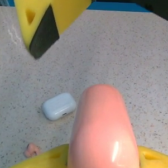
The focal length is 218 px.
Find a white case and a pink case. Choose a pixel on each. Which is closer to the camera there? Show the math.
White case: at (58, 106), depth: about 39.3 cm
Pink case: at (103, 140), depth: about 5.9 cm
Comparison: 5.9 < 39.3
Closer to the camera: pink case
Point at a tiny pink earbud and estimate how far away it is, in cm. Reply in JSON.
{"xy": [32, 150], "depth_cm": 34.7}
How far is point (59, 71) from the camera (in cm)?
48.9
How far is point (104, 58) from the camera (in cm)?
50.6
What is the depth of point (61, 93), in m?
0.41
